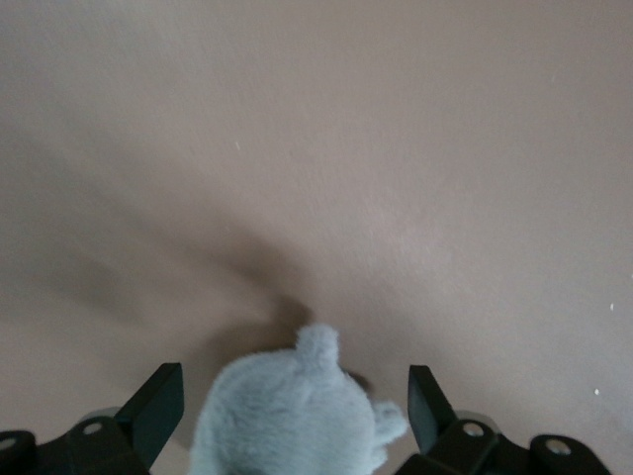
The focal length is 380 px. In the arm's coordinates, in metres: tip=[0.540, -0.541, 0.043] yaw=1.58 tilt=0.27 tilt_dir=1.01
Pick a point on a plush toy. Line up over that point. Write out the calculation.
Plush toy: at (297, 416)
Spot straight below the gripper: (293, 378)
Offset right in the picture ≈ 0.000 m
Offset up in the picture ≈ -0.012 m
Picture right, in the arm's axes = (cos(yaw), sin(yaw)) = (cos(1.58), sin(1.58)) = (-0.009, 1.000)
Picture up, in the arm's axes = (-sin(yaw), cos(yaw)) = (-1.000, -0.009)
Move = offset right × picture right + offset up × picture up = 0.000 × (-0.009, 1.000) + (-0.012) × (-1.000, -0.009) = (0.012, 0.000) m
New position = tip + move = (0.540, -0.541) + (0.012, 0.000) = (0.552, -0.541) m
Length of the move = √(0.012² + 0.000²) = 0.012 m
Already lined up (within 0.02 m)? 0.012 < 0.02, so yes
